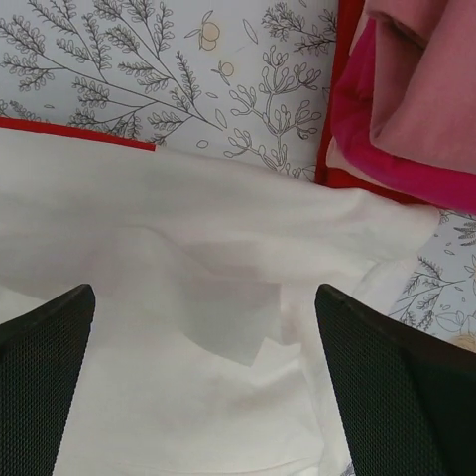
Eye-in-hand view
The white cloth near (205,255) has a depth from the camera of 235 millimetres.
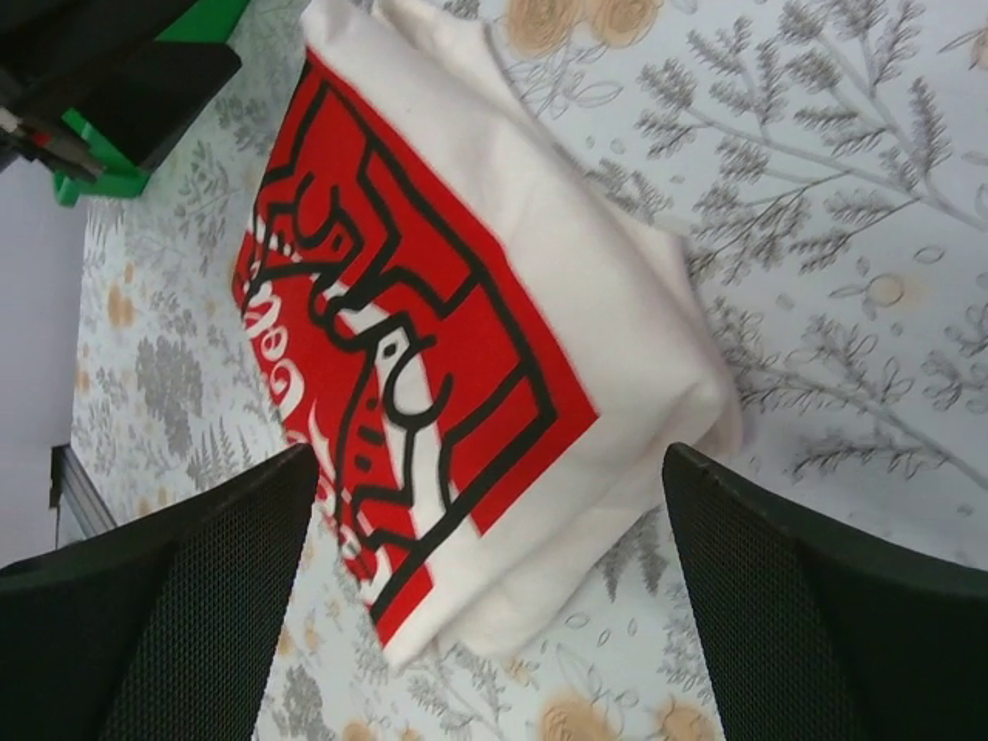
The cloth near (488,354) has a depth from the camera of 225 millimetres.
